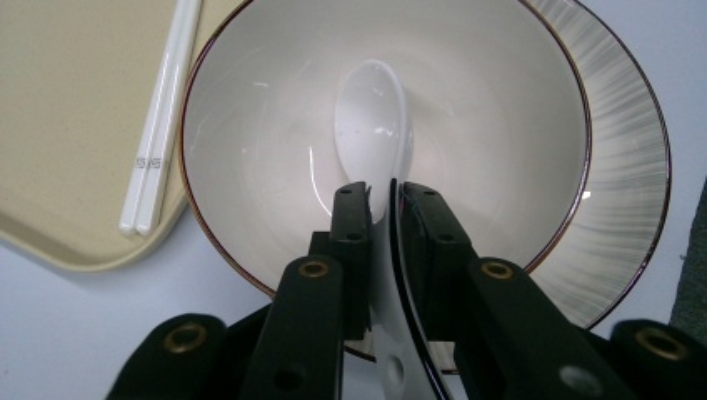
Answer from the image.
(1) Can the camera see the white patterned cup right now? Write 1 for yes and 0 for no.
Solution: 0
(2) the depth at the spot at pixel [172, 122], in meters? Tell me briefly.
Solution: The camera is 0.19 m from the spot at pixel [172, 122].
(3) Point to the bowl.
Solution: [501, 125]
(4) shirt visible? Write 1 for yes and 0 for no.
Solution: 0
